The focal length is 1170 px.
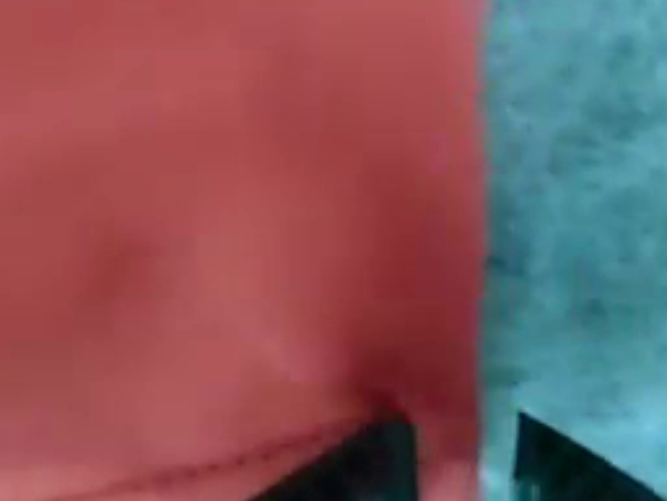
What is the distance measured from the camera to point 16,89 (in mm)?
98

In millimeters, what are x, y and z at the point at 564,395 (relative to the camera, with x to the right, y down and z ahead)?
(24, 15, 122)

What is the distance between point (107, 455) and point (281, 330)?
0.022 meters

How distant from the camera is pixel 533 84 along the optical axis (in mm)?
101

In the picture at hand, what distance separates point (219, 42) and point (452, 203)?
0.026 m

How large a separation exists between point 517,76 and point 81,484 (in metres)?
0.059

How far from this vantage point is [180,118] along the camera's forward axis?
10.1cm

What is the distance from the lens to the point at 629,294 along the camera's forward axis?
0.114 m

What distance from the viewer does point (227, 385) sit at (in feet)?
0.384

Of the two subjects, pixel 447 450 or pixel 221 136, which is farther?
pixel 447 450

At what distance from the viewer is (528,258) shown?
0.364ft

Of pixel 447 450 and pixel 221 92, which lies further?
pixel 447 450

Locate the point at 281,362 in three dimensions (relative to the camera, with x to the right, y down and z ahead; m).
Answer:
(-0.005, 0.011, 0.116)

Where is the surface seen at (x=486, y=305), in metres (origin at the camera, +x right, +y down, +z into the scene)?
(0.015, 0.005, 0.114)

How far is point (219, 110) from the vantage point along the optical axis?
0.101 meters

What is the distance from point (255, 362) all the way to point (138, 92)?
0.030 m

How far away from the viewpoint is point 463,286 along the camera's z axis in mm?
114

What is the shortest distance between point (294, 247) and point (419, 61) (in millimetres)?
21

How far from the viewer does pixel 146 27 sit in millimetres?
97

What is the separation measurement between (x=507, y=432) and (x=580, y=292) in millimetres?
19
